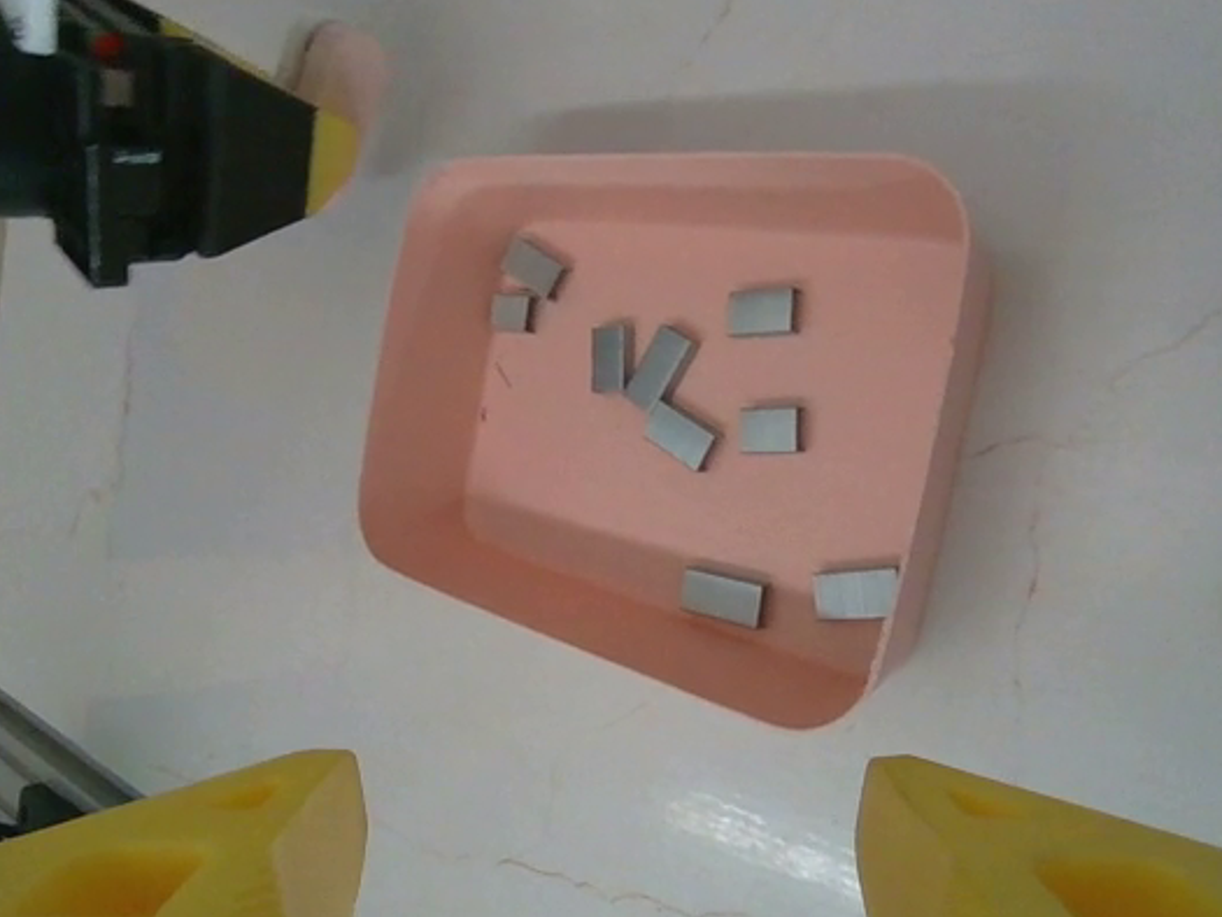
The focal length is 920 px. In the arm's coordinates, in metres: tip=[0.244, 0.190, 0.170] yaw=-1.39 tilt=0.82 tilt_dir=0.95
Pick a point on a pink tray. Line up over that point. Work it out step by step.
Pink tray: at (650, 173)
Where the gripper would land: (1000, 657)
Error right in the image ≈ -0.075 m
Error up in the image ≈ 0.127 m
Image right, in the arm's axes = (cos(yaw), sin(yaw)) = (cos(-1.39), sin(-1.39)) = (0.180, -0.984)
Image up, in the arm's axes = (-sin(yaw), cos(yaw)) = (0.984, 0.180)
Move = error right * image right + error up * image up = -0.075 * (0.180, -0.984) + 0.127 * (0.984, 0.180) = (0.111, 0.097) m
New position = tip + move = (0.244, 0.190) + (0.111, 0.097) = (0.355, 0.287) m
Distance to move = sqrt(0.111^2 + 0.097^2) = 0.147 m
Lined up before moving (within 0.02 m)? 0.147 >= 0.02, so no
